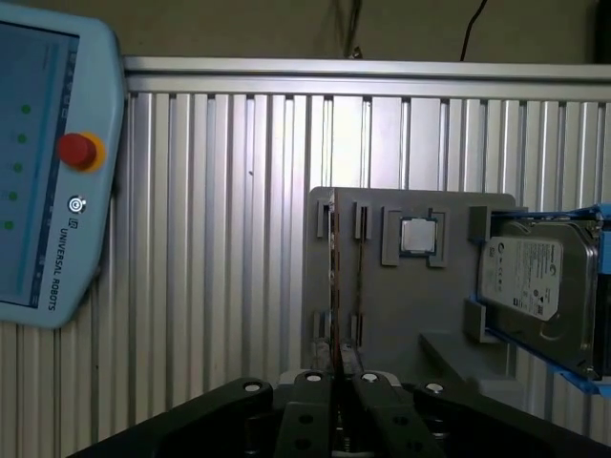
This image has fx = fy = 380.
estimated depth of the table seen at [221, 239] = 0.384 meters
the hard drive seen at [535, 277] / the grey holder seen at [401, 315] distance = 0.133 meters
the grey holder seen at [401, 315] distance to camera = 0.379 meters
distant one of the hard drive seen at [535, 277], the small silver chip seen at [417, 235] = the small silver chip
width of the small silver chip seen at [417, 235] = 0.034 meters
